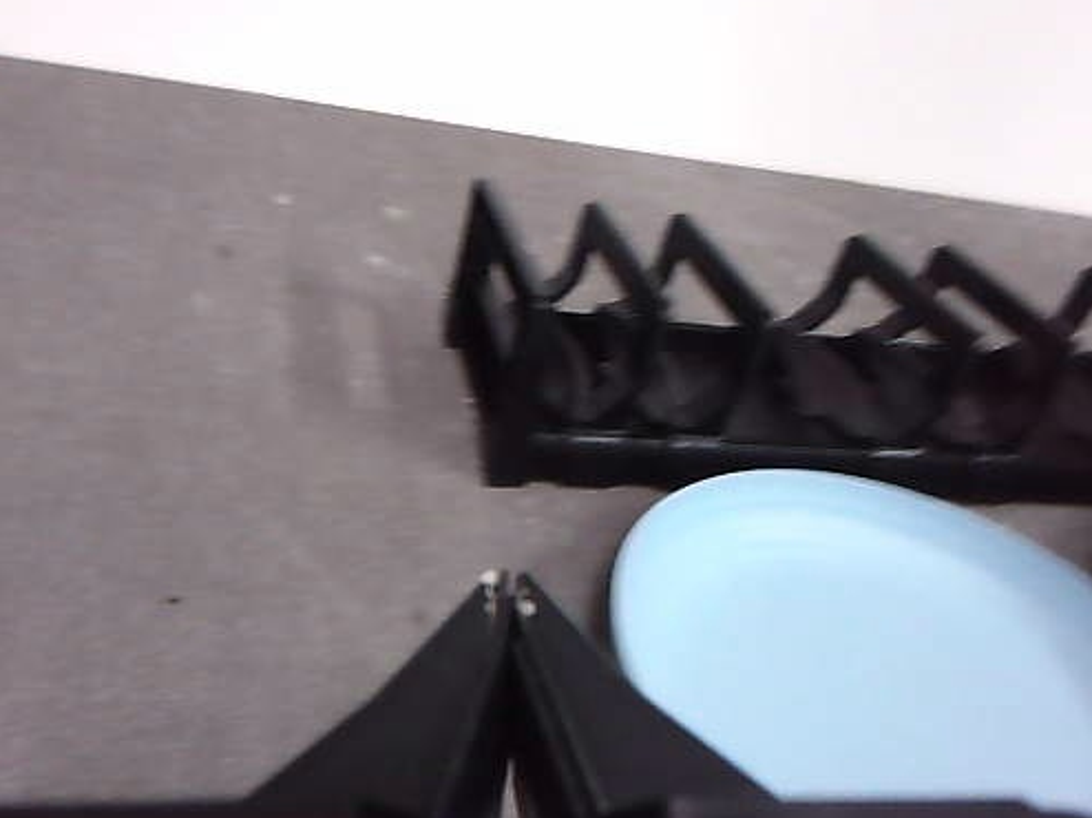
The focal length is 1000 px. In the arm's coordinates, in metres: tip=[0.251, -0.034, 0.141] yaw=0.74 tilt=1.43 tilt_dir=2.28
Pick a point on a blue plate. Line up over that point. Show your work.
Blue plate: at (852, 635)
Where the gripper would land: below the picture
Gap right in the picture ≈ 0.149 m
Gap up in the picture ≈ 0.163 m
Picture right, in the arm's axes = (cos(yaw), sin(yaw)) = (cos(0.74), sin(0.74)) = (0.738, 0.674)
Picture up, in the arm's axes = (-sin(yaw), cos(yaw)) = (-0.674, 0.738)
Move = gap right × picture right + gap up × picture up = 0.149 × (0.738, 0.674) + 0.163 × (-0.674, 0.738) = (0.000, 0.221) m
New position = tip + move = (0.251, -0.034) + (0.000, 0.221) = (0.251, 0.187) m
Distance to move = √(0.000² + 0.221²) = 0.221 m
Lined up already (within 0.02 m)? 0.221 ≥ 0.02, so no
